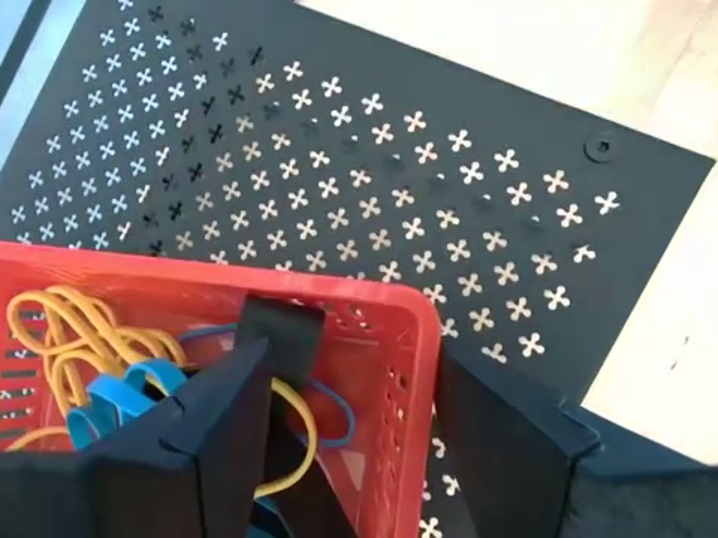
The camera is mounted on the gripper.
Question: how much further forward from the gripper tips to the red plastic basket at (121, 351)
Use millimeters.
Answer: 34

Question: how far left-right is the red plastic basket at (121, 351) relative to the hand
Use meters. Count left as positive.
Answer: 0.066

